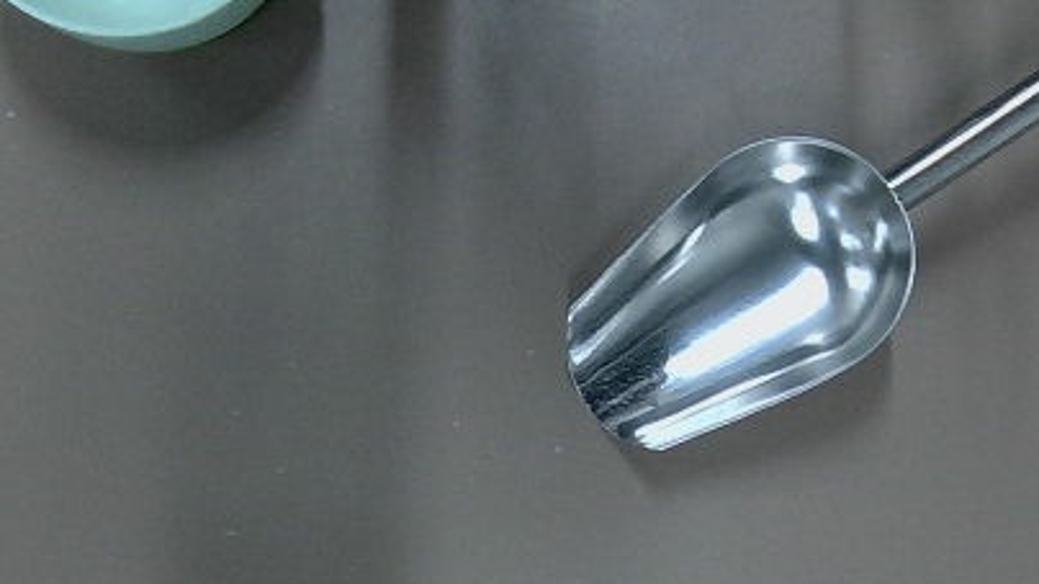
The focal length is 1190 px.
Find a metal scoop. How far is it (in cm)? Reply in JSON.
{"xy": [757, 299], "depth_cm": 48.2}
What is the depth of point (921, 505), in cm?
50.0
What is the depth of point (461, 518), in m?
0.491
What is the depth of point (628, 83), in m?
0.511
